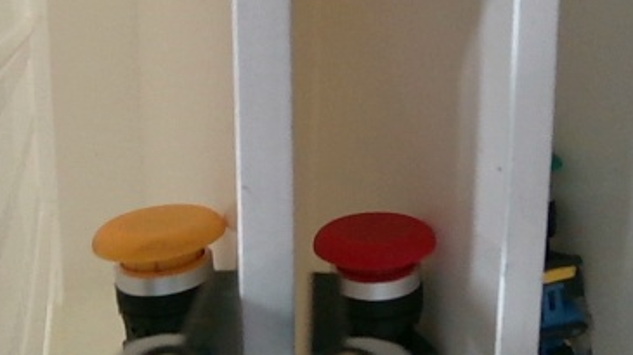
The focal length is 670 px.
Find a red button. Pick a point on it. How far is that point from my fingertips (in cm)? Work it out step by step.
Where the fingertips would meet: pixel (270, 335), depth ≈ 16.4 cm
Red button: pixel (370, 246), depth ≈ 21.2 cm
Forward = object depth - fingertip depth = 21.2 - 16.4 = 4.8 cm
Right of the fingertips ≈ 2.9 cm
Down from the fingertips ≈ -1.0 cm
Distance = √(forward² + right² + down²) = √(4.8² + 2.9² + (-1.0)²) = 5.7 cm
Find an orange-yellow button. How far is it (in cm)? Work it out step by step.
Pixel: (158, 239)
Opposite edges: (94, 239), (214, 239)
Size in pixels = 214 - 94 = 120 px
Real size ≈ 3.4 cm
Distance = focal length · real size / size in pixels = 670 · 3.4 / 120 = 19.0 cm
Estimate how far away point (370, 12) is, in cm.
23.3
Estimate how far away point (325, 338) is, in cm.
13.2
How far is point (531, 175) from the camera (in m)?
0.162
